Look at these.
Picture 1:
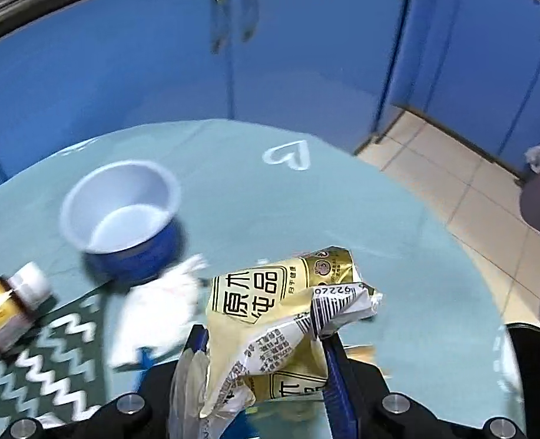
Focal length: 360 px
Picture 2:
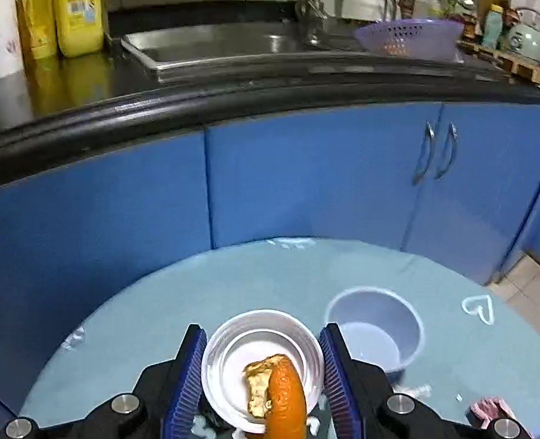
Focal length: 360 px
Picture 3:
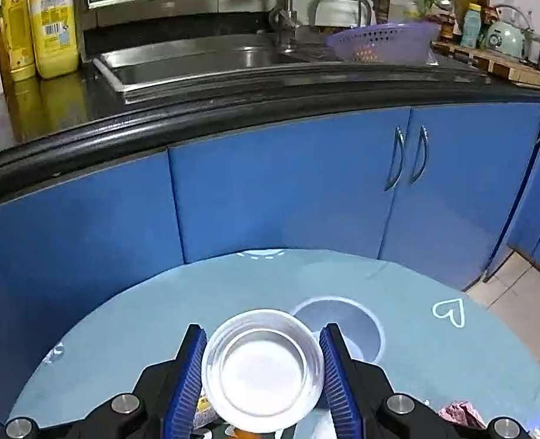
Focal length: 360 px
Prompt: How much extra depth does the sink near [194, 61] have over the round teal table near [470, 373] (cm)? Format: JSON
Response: {"result_cm": 41.2}

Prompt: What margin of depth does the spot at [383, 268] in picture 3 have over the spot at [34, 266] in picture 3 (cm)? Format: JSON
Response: {"result_cm": 10.8}

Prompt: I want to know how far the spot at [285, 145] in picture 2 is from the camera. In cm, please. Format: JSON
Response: {"result_cm": 39.8}

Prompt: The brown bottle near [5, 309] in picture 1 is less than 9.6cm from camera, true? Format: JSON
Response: {"result": false}

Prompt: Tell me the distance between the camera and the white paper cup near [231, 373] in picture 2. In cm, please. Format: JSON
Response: {"result_cm": 11.6}

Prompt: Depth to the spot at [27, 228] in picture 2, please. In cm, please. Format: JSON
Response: {"result_cm": 28.8}

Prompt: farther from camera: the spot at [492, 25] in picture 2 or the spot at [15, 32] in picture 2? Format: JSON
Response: {"result": "spot at [492, 25] in picture 2"}

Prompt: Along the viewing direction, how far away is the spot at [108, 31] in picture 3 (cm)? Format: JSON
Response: {"result_cm": 67.7}

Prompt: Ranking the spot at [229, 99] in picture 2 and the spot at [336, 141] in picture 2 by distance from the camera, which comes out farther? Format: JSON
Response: {"result": "spot at [336, 141] in picture 2"}

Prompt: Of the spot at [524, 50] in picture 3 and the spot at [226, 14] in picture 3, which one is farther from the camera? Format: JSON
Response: {"result": "spot at [524, 50] in picture 3"}

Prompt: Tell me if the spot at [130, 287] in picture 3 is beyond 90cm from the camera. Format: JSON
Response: {"result": false}

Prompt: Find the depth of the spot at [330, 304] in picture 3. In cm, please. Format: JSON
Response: {"result_cm": 31.6}

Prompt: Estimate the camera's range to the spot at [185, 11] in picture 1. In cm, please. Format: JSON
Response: {"result_cm": 41.4}

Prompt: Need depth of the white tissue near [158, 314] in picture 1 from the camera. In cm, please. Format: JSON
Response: {"result_cm": 21.3}

